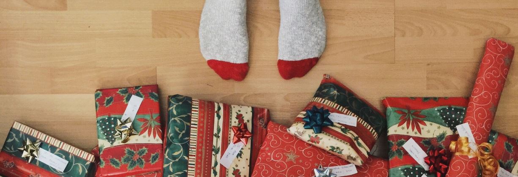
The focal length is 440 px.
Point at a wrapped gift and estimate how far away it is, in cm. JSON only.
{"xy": [339, 122], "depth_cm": 87.8}
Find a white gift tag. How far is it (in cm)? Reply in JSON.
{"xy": [468, 134], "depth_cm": 87.6}
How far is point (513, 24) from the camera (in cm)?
95.6
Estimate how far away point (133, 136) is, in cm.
89.4
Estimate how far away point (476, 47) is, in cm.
95.3
